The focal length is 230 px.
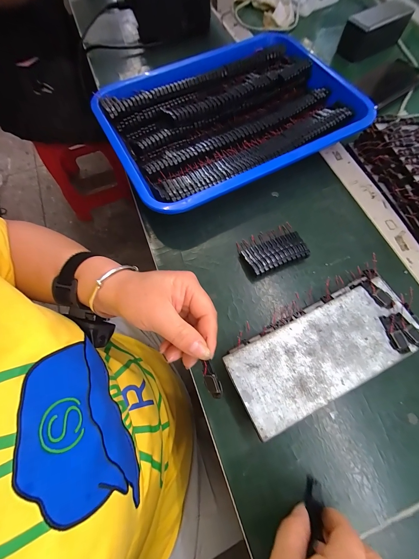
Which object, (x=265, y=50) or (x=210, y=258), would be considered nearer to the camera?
(x=210, y=258)

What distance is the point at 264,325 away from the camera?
0.889 feet

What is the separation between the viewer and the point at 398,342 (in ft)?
0.77

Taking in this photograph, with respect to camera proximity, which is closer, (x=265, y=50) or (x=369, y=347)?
(x=369, y=347)

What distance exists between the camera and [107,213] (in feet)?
4.35

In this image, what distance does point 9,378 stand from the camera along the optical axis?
0.574 feet

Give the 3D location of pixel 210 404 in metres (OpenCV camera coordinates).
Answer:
(0.001, 0.130, 0.244)

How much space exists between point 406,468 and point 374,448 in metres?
0.03

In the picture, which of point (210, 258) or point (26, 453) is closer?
point (26, 453)

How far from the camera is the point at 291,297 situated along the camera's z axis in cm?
28.3

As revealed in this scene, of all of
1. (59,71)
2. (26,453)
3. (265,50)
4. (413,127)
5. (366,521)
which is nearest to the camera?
(26,453)

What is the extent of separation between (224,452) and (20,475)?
16.4 cm

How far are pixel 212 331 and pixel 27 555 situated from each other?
0.18 m

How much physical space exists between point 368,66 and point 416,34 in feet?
0.41

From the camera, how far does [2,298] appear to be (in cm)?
19.4

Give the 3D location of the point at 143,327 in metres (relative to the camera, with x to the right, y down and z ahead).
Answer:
(-0.056, 0.041, 0.202)

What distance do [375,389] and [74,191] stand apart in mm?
1411

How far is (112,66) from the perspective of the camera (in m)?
0.51

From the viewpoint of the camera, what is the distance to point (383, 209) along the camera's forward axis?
1.081ft

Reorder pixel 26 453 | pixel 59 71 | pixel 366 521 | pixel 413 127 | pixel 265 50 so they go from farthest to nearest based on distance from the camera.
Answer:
1. pixel 59 71
2. pixel 265 50
3. pixel 413 127
4. pixel 366 521
5. pixel 26 453

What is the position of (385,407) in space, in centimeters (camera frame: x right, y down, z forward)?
(18.0, 13.1, 24.1)

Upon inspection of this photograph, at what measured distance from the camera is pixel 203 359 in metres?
0.20

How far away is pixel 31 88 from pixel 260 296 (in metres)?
0.97
